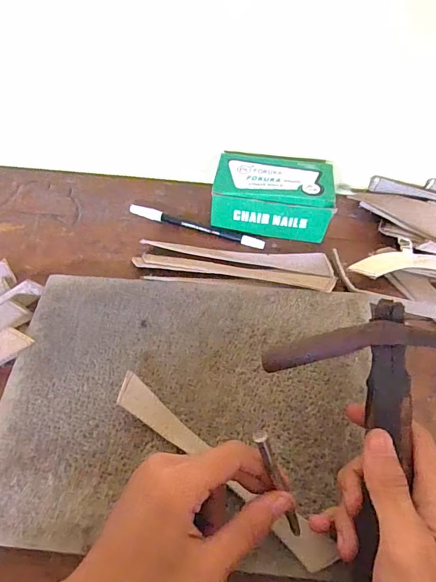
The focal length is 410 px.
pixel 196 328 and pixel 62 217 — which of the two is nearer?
pixel 196 328

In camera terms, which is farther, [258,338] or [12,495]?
[258,338]

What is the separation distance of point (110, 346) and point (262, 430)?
0.140 metres

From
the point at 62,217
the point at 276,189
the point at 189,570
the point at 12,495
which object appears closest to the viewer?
the point at 189,570

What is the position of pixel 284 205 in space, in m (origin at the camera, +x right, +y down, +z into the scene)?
(0.065, -0.084, 0.405)

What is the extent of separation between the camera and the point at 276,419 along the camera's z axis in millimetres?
315

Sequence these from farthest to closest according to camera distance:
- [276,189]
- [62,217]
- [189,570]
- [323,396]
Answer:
1. [62,217]
2. [276,189]
3. [323,396]
4. [189,570]

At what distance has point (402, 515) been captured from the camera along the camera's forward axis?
8.08 inches

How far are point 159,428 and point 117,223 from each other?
0.234m

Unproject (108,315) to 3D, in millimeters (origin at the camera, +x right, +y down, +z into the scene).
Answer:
(-95, 21, 361)

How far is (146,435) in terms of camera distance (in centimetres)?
30.5

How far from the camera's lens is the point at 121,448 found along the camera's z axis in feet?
0.982

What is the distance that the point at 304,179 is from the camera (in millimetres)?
413

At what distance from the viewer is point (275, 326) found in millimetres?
361

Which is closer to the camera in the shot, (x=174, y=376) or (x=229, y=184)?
(x=174, y=376)

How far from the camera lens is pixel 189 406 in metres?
0.319

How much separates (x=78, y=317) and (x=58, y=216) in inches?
5.73

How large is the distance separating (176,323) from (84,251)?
134 mm

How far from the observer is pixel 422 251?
401 millimetres

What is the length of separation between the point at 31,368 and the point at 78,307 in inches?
2.53

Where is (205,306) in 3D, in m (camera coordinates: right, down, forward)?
(-0.011, 0.014, 0.369)

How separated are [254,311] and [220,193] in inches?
4.76

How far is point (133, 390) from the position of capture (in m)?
0.310
